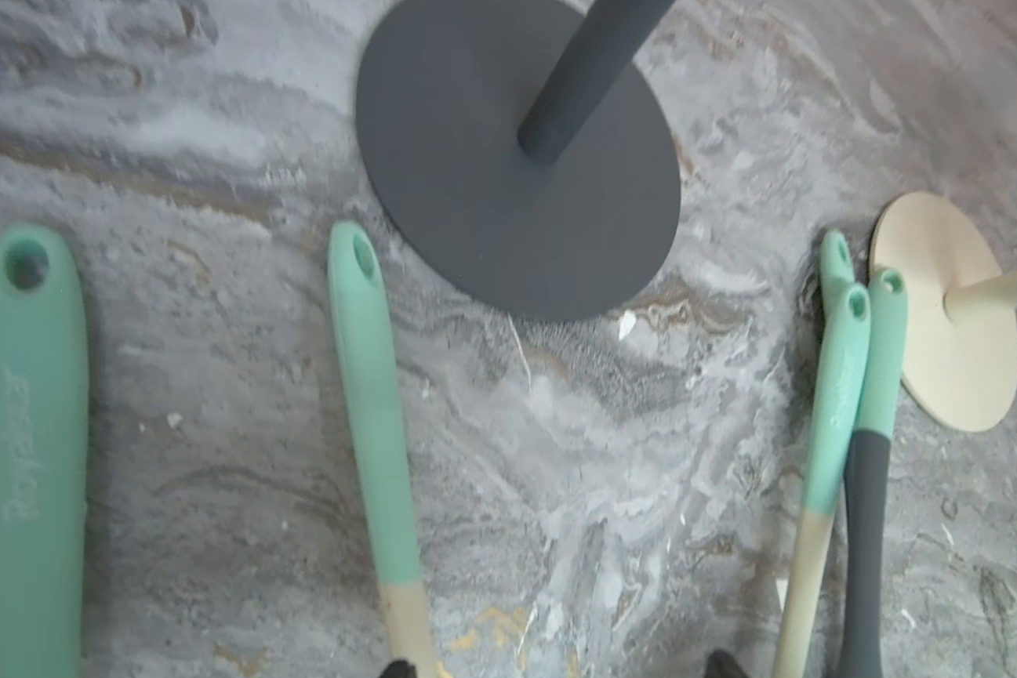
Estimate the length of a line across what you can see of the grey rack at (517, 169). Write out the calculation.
Real size: about 13.2 cm
Edge pixels: (364, 48), (664, 115)
Apparent size = sqrt((664 - 364)^2 + (115 - 48)^2) = 307 px
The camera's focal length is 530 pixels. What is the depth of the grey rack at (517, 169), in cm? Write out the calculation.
Depth = focal length * real size / apparent size = 530 * 13.2 / 307 = 22.8 cm
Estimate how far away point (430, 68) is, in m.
0.202
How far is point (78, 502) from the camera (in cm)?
13.2
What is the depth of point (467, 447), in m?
0.183
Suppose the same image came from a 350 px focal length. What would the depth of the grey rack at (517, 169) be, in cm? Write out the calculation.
Depth = focal length * real size / apparent size = 350 * 13.2 / 307 = 15.0 cm
